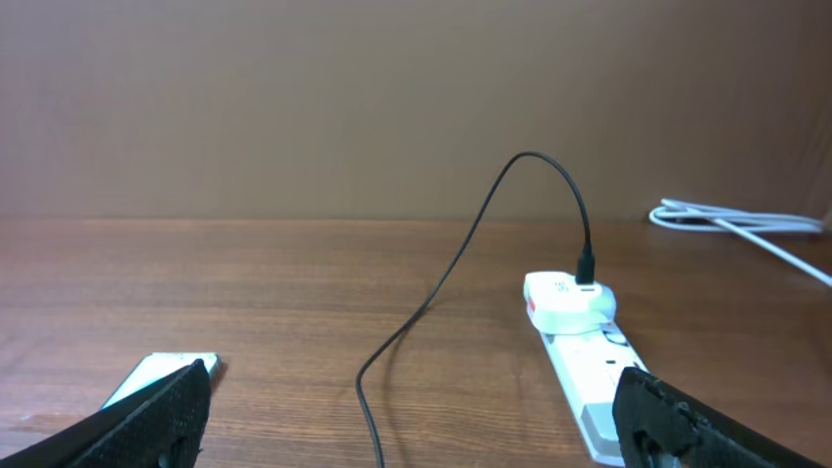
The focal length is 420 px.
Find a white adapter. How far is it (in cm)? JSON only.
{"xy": [570, 307], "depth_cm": 33.9}
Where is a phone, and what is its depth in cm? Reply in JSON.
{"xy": [160, 363], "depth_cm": 35.6}
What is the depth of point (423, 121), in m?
0.572
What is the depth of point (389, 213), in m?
0.636
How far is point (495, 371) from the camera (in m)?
0.351
